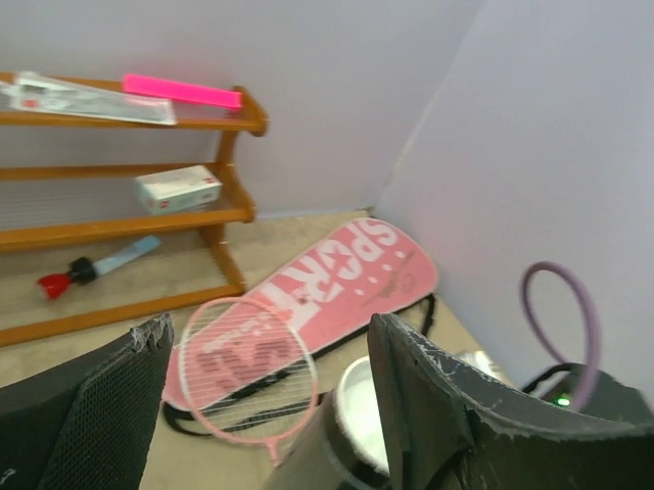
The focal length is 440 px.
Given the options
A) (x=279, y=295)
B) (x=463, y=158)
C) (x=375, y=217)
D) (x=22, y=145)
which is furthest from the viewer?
(x=375, y=217)

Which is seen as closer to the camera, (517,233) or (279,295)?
(279,295)

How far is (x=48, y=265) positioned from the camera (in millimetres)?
658

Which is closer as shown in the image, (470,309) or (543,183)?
(543,183)

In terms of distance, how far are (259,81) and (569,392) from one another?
623mm

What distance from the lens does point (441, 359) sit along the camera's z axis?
0.107 metres

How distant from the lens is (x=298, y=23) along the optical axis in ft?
2.247

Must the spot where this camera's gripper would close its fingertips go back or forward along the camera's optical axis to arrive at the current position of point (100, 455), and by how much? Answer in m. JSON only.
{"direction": "back", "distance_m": 0.057}

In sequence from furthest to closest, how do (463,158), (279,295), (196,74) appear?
(463,158) → (279,295) → (196,74)

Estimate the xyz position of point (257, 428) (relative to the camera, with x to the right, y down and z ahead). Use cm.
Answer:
(-9.8, 25.5, 60.3)

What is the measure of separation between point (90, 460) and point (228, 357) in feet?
1.892

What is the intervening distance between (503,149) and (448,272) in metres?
0.288

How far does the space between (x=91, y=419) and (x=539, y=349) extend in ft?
2.980

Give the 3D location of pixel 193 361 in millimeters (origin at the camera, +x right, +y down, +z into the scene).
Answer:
(-190, 166, 612)

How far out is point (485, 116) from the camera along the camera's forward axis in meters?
0.896

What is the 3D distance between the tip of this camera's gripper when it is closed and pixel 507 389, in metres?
0.077

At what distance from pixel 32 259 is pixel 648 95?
97.5cm

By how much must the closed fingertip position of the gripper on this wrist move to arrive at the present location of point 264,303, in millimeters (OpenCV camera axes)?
(-91, 73, 588)

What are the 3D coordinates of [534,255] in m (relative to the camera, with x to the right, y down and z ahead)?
(0.390, 0.020, 0.845)

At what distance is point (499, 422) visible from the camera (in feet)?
0.229

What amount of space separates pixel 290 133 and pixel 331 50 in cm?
16.4

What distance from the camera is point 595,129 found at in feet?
2.442

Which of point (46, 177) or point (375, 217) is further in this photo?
point (375, 217)

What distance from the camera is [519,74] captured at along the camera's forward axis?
2.732 feet

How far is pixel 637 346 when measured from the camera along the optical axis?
0.728 meters

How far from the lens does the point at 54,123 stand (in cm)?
46.6

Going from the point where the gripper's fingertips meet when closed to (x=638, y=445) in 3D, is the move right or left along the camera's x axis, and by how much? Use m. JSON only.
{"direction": "right", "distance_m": 0.046}
